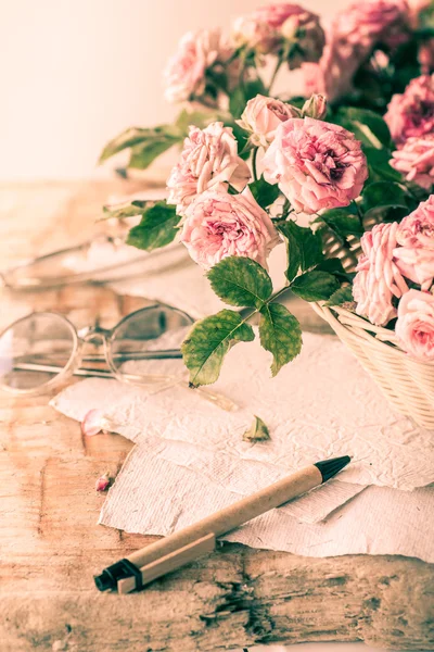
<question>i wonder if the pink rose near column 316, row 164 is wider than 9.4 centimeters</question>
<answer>nope</answer>
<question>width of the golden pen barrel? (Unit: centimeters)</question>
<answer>0.9 centimeters</answer>
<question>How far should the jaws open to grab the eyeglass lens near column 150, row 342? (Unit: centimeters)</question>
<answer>4.3 centimeters</answer>
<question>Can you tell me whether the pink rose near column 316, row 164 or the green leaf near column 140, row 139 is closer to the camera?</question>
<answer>the pink rose</answer>
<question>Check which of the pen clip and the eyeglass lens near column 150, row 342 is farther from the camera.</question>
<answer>the eyeglass lens</answer>
